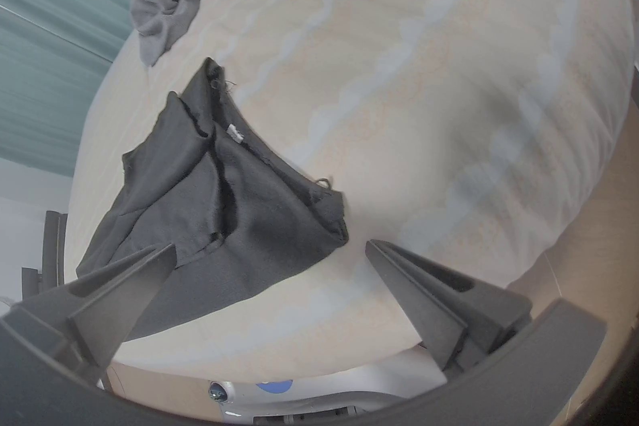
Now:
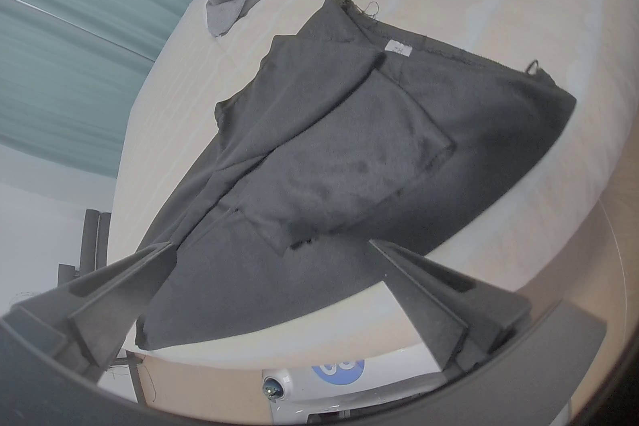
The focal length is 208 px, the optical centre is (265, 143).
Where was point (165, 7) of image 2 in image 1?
[128, 8]
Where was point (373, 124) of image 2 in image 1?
[198, 217]
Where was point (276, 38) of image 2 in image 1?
[170, 94]
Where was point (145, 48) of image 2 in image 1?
[105, 48]
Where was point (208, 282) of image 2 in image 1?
hidden
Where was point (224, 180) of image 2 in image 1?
[126, 224]
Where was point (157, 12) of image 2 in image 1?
[119, 13]
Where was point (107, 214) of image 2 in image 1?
[65, 217]
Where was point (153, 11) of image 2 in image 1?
[115, 12]
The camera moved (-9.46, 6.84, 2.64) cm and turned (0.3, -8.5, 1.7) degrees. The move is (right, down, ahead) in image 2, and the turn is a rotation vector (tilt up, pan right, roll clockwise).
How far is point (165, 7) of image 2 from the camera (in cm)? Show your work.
Same point in image 1: (128, 8)
Lens distortion: too large to triangulate
Depth ≈ 128.2 cm
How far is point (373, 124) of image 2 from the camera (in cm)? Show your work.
Same point in image 1: (198, 217)
Lens distortion: too large to triangulate
Depth ≈ 12.3 cm
